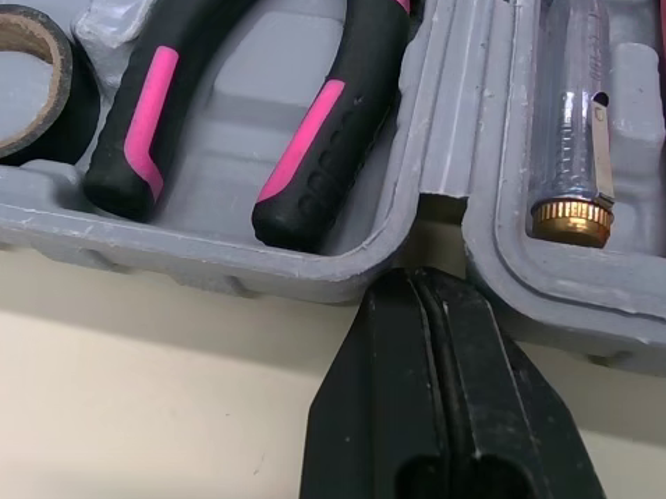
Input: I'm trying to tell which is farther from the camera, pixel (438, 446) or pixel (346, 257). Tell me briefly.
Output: Pixel (346, 257) is farther.
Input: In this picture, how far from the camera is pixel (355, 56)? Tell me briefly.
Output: Its depth is about 101 millimeters.
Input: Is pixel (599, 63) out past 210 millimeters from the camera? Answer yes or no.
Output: No
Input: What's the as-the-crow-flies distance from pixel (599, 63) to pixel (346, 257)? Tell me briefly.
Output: Best guess: 68 millimeters.
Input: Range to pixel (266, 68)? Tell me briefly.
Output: 113 millimeters or so.
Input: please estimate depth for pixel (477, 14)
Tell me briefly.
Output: The camera is 103 millimeters from pixel (477, 14).
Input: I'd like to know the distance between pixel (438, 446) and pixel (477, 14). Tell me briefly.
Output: About 82 millimeters, straight-line.
